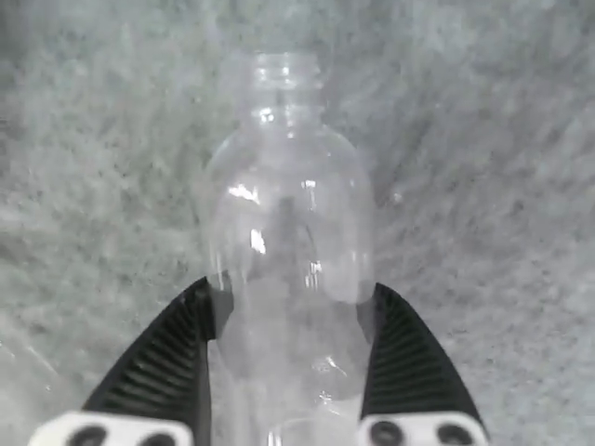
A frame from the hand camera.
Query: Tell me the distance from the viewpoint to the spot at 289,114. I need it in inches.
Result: I'd say 4.6 inches.
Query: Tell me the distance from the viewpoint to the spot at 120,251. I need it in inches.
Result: I'd say 5.9 inches.
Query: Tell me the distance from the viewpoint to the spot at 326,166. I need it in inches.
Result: I'd say 4.8 inches.
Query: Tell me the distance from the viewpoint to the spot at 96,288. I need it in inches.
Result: I'd say 6.2 inches.
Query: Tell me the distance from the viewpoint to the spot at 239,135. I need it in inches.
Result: I'd say 4.9 inches.
